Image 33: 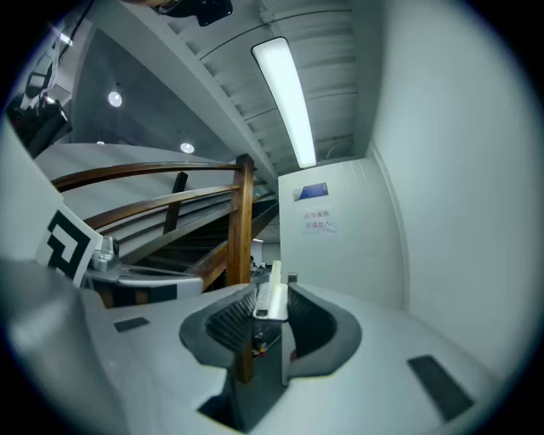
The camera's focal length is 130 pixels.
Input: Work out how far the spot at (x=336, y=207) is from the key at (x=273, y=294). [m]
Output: 0.936
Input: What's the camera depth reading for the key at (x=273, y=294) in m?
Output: 0.105
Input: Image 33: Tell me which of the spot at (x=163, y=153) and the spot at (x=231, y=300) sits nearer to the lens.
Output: spot at (x=231, y=300)
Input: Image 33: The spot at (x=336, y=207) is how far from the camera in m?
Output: 0.897
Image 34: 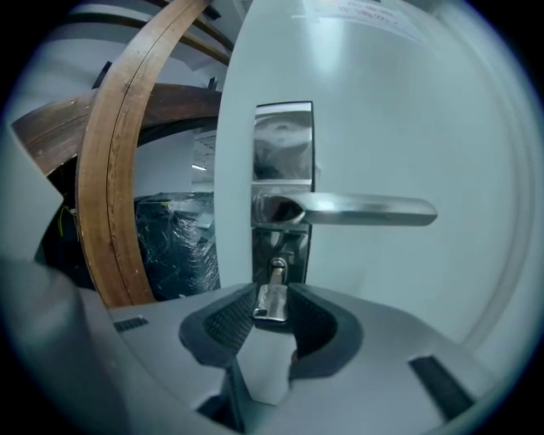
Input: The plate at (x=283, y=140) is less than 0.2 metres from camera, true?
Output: yes
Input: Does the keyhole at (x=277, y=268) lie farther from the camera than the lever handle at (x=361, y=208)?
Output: yes
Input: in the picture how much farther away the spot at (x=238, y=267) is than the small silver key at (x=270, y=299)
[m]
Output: 0.062
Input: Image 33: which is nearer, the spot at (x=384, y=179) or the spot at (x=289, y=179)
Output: spot at (x=384, y=179)
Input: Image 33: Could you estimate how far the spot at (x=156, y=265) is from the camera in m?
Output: 0.972
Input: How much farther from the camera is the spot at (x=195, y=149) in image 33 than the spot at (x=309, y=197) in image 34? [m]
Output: 1.788
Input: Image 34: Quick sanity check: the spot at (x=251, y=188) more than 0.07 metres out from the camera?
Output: yes
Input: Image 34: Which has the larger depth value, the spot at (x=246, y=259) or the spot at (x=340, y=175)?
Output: spot at (x=246, y=259)
